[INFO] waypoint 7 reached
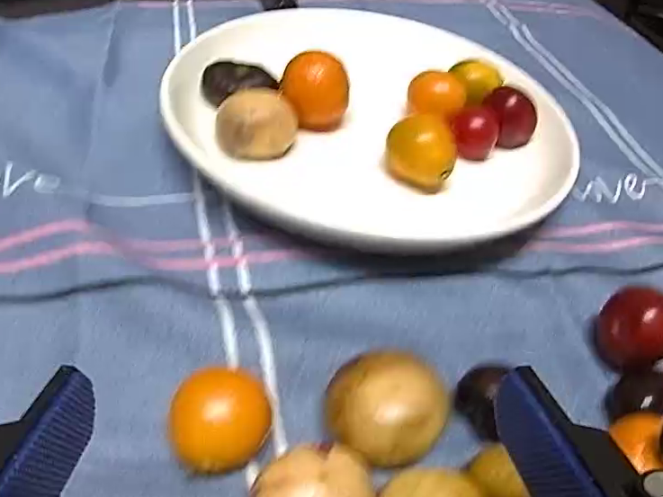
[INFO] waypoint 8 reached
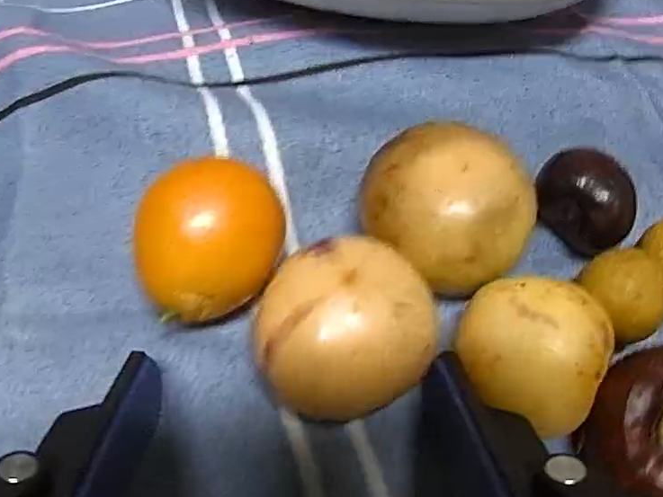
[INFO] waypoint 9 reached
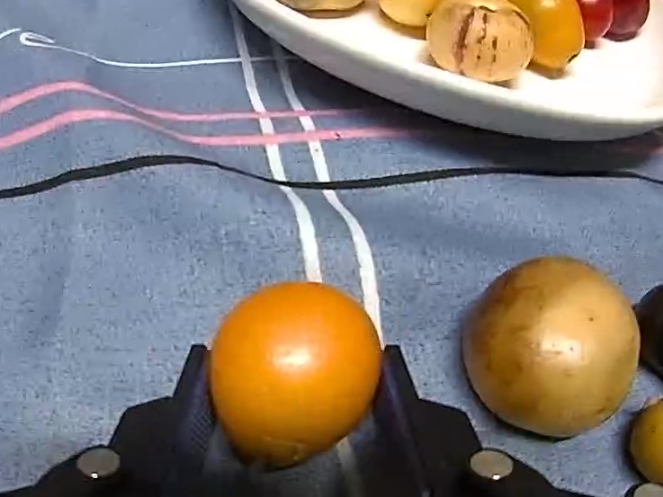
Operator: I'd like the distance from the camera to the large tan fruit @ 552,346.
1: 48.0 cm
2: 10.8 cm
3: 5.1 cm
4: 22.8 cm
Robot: 2
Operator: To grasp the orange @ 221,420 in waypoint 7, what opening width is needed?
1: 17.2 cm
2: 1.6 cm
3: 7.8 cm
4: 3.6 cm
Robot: 4
